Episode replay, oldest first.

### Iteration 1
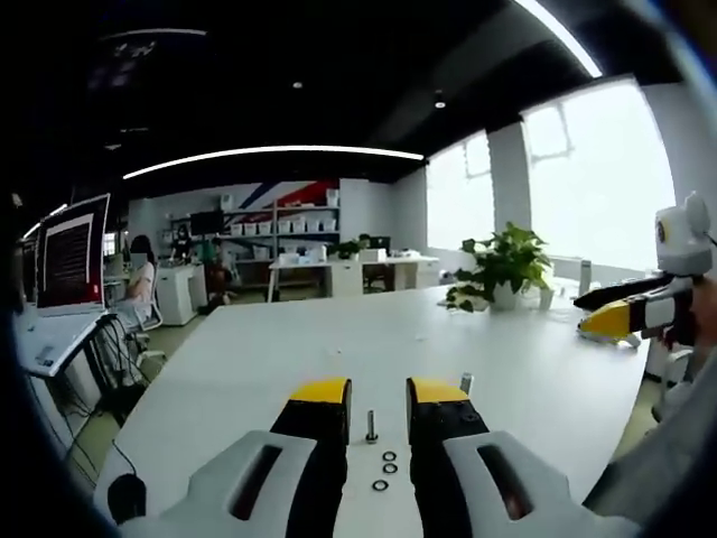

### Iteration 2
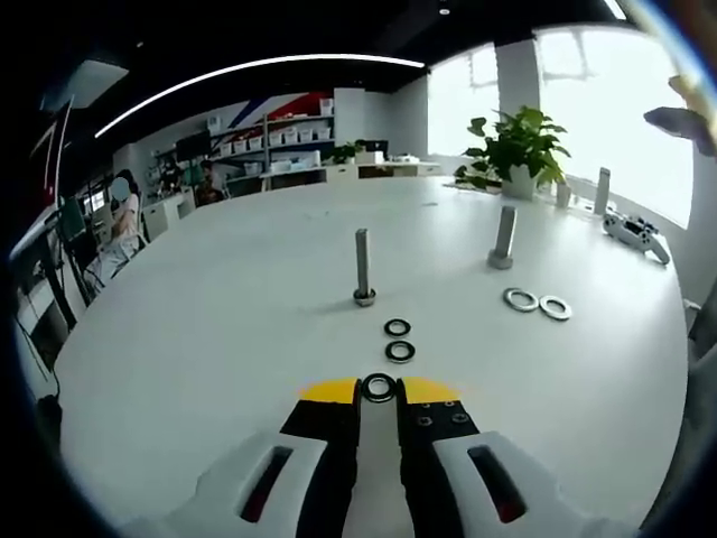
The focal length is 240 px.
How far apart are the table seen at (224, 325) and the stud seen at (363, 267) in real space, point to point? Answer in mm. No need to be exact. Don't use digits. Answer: one hundred twenty millimetres
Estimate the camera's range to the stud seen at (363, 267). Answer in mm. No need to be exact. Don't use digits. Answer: one hundred sixty-nine millimetres
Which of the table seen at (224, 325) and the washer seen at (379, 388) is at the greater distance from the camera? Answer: the table
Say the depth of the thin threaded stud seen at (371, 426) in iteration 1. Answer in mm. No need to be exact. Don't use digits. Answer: two hundred sixty-three millimetres
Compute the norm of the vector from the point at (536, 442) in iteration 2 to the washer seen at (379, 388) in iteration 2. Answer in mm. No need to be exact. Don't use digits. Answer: eighty-nine millimetres
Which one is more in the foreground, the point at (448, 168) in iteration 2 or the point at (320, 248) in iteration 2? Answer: the point at (320, 248) in iteration 2
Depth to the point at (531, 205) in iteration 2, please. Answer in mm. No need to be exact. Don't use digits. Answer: five hundred ninety-six millimetres
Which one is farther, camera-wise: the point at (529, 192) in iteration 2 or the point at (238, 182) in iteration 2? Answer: the point at (238, 182) in iteration 2
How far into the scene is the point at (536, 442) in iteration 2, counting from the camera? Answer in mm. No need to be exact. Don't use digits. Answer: seventy-one millimetres
